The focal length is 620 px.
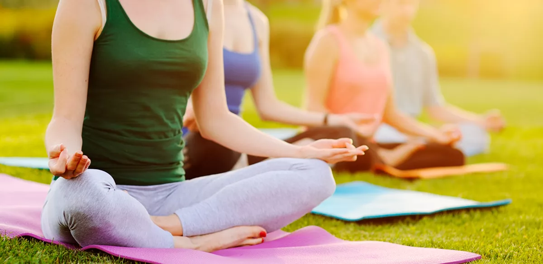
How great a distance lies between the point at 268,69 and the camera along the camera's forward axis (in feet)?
11.8

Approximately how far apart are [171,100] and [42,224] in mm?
639

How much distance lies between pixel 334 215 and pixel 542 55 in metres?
31.8

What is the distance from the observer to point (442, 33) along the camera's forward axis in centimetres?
3434

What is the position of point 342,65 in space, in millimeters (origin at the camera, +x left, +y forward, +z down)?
(-504, 4445, -475)

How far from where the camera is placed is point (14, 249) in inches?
80.1

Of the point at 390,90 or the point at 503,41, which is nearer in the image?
the point at 390,90

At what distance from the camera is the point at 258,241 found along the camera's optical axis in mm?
2369

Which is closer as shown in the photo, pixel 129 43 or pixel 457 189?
pixel 129 43

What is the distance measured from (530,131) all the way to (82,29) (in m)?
7.42

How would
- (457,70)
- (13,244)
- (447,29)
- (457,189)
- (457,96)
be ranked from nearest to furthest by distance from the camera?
1. (13,244)
2. (457,189)
3. (457,96)
4. (457,70)
5. (447,29)

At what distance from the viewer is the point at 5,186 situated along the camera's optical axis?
11.1ft

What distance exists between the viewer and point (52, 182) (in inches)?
87.0

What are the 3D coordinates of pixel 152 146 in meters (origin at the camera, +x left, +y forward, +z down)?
(0.44, 2.29, 0.05)

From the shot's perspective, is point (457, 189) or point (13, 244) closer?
point (13, 244)

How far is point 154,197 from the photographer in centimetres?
232

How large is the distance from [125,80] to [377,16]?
2.53 metres

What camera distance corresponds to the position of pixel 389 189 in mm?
3838

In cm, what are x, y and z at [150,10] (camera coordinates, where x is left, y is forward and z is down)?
(44, 228, -44)

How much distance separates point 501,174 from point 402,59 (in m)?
1.40

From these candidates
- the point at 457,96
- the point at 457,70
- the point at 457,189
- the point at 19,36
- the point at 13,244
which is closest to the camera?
the point at 13,244

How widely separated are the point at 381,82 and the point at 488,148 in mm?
2256

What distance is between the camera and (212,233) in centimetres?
228
